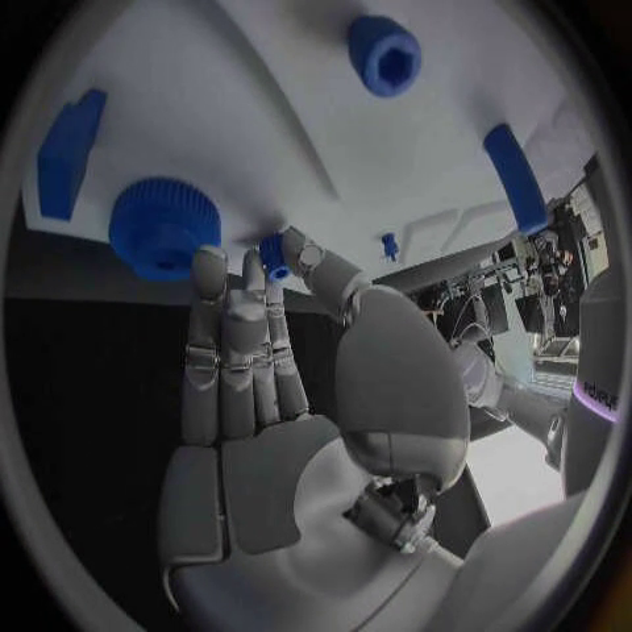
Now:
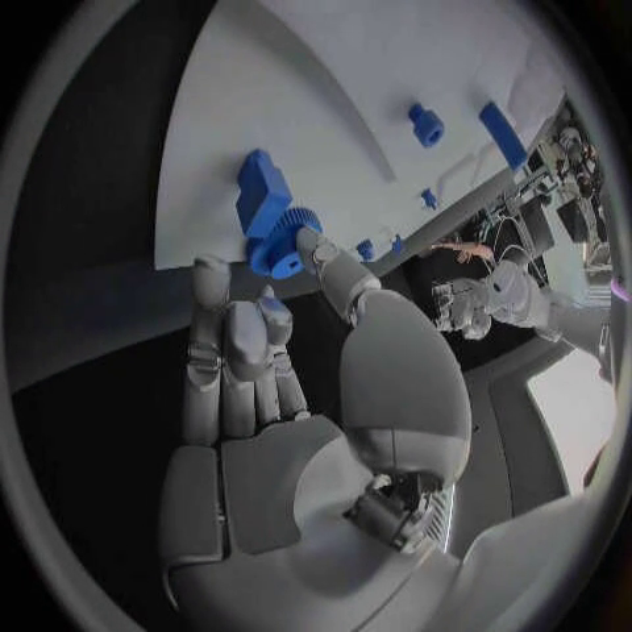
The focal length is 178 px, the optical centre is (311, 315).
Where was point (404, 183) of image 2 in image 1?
[355, 212]
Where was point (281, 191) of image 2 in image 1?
moved
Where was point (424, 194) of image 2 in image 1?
[385, 238]
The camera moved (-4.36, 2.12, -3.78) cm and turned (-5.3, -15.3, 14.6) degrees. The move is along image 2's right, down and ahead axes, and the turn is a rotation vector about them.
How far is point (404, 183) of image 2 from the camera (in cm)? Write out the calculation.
In image 1: (355, 212)
Lens distortion: too large to triangulate
Estimated depth ≈ 13.9 cm
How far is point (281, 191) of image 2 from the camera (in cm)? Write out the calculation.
In image 1: it moved, so can't triangulate
Estimated depth ≈ 6.3 cm
